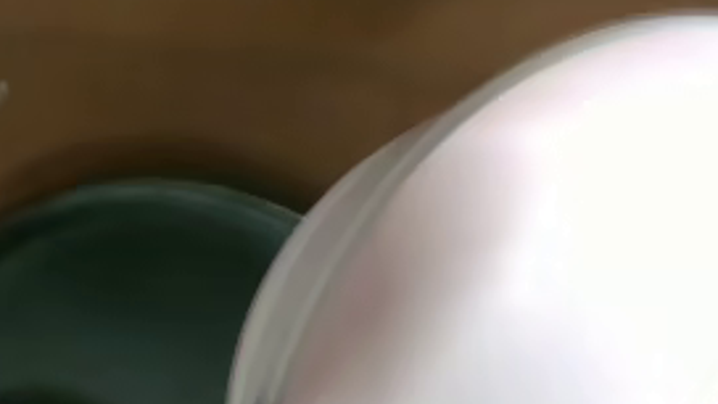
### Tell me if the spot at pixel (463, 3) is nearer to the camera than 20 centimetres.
Nope

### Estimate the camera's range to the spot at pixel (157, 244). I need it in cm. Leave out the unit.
37.8

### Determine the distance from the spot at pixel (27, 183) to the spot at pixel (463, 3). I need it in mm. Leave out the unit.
225

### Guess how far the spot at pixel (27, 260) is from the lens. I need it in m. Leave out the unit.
0.398

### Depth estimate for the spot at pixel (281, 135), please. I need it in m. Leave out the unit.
0.373

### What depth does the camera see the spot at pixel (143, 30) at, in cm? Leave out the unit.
39.8

